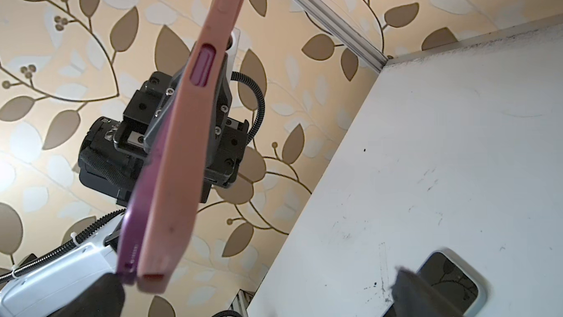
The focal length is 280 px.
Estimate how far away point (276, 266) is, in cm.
68.8
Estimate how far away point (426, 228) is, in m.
0.400
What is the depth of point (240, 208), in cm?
75.5
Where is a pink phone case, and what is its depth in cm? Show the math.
Pixel: (183, 160)
Opposite edges: (166, 121), (210, 130)
Apparent size = √((210 - 166)² + (130 - 121)²) = 45 px
Physical size ≈ 1.3 cm
Depth = focal length · physical size / apparent size = 280 · 1.3 / 45 = 8.1 cm
